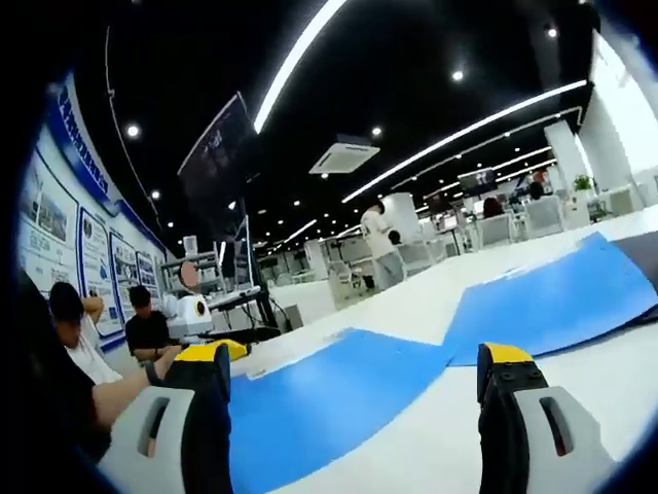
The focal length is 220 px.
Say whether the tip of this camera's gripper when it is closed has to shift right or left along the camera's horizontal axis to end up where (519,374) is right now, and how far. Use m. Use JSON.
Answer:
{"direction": "right", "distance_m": 0.057}

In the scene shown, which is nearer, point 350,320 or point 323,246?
point 350,320

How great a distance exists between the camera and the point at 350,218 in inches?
204.62

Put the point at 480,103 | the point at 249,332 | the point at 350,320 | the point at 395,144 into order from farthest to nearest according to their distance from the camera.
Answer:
the point at 395,144
the point at 480,103
the point at 350,320
the point at 249,332

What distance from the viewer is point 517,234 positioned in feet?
6.731

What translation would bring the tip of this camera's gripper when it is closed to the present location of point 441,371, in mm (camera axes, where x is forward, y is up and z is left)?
(82, -84, -92)

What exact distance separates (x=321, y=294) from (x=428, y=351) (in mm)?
1939

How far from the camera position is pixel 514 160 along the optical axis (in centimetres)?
442.5

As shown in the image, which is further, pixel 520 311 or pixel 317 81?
pixel 317 81

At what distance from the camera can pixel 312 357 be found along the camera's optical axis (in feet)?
1.156

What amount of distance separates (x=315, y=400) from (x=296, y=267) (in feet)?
16.909

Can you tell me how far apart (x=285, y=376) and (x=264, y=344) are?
0.229 metres

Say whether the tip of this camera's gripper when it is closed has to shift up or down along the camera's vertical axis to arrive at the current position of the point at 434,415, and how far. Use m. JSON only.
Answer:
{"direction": "down", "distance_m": 0.095}

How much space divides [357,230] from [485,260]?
4439 mm

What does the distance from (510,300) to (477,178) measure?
303.0 centimetres

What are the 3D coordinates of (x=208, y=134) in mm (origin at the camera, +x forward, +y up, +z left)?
(646, 470, 583)

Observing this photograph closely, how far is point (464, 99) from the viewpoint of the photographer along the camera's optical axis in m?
2.580

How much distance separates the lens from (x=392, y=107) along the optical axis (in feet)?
8.869

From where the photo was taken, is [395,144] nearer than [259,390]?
No

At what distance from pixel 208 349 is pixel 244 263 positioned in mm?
701

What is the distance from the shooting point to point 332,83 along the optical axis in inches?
79.75

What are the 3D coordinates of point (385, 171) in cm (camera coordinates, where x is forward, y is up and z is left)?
(453.3, 173.5, -72.0)

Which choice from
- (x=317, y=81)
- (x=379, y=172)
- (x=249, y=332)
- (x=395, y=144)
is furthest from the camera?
(x=379, y=172)

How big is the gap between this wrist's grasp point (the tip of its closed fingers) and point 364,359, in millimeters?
201

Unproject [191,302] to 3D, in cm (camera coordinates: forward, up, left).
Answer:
(28.0, -8.5, 26.4)

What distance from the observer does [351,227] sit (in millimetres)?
5228

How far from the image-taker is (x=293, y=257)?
521.7cm
